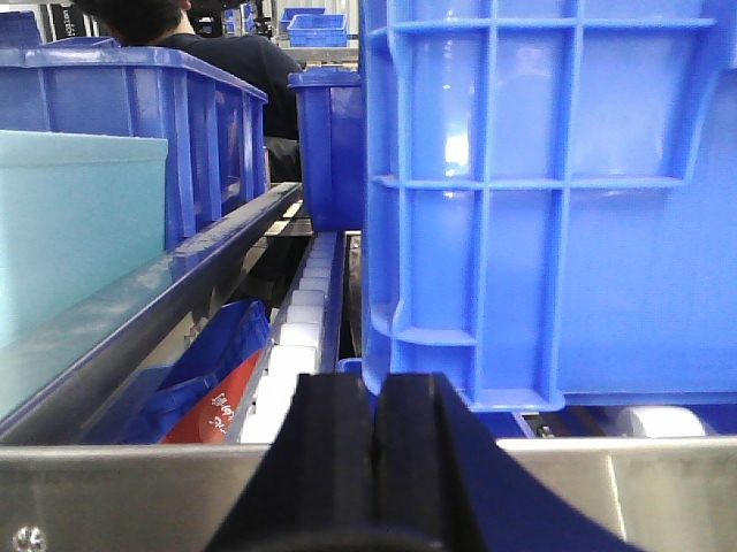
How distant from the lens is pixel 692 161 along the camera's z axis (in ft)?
0.675

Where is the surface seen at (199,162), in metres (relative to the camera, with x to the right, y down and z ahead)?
(-0.162, -0.091, 0.550)

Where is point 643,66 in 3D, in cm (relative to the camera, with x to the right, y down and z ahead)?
(9.4, -6.6, 19.8)

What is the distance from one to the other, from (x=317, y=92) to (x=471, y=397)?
45.7 centimetres

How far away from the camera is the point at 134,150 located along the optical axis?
0.412 metres

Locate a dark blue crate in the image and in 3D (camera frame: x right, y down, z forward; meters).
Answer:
[547, 196], at (0.065, -0.022, 0.206)

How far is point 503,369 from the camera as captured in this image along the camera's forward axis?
230 mm

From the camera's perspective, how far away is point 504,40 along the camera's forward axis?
190 mm

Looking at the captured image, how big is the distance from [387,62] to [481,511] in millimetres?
168

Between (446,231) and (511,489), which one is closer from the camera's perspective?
(511,489)

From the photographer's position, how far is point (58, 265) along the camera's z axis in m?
0.310

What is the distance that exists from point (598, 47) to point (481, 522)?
17.5 cm

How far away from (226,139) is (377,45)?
486 mm

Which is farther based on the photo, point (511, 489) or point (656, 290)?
point (656, 290)

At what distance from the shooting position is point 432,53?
19.4 cm

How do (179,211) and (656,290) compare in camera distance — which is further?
(179,211)

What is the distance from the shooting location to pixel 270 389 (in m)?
0.283

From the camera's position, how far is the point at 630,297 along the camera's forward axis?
22.7cm
